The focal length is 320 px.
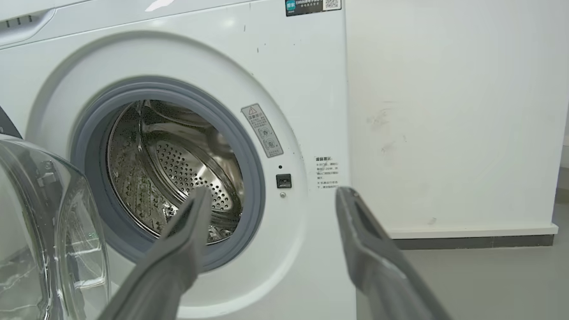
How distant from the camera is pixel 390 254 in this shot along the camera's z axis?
0.266 ft

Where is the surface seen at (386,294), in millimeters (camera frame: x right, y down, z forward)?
(24, 32, 73)

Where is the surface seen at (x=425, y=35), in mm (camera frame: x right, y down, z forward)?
(402, -357, 939)

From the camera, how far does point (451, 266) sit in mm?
1002

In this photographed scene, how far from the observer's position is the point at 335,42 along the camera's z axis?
39.8cm

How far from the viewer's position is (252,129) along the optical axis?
18.13 inches

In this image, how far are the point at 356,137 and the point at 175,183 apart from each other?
0.57 m

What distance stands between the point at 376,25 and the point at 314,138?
667 millimetres

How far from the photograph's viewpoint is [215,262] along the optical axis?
0.53 meters

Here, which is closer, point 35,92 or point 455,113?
point 35,92

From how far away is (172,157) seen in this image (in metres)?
0.88

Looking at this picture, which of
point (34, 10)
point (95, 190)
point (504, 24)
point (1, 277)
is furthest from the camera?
point (504, 24)

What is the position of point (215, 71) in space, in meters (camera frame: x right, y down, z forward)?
(-0.096, -0.123, 0.441)

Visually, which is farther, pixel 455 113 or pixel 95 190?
pixel 455 113

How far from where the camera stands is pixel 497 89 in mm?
955

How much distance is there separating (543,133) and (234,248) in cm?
100.0

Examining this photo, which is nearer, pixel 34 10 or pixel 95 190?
pixel 34 10

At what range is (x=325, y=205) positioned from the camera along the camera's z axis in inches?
18.01

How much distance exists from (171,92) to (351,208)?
16.52 inches

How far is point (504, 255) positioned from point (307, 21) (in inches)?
41.21

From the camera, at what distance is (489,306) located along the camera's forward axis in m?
0.82

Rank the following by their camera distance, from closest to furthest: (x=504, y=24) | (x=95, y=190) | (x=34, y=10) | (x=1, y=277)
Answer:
(x=1, y=277), (x=34, y=10), (x=95, y=190), (x=504, y=24)

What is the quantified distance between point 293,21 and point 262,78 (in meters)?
0.08
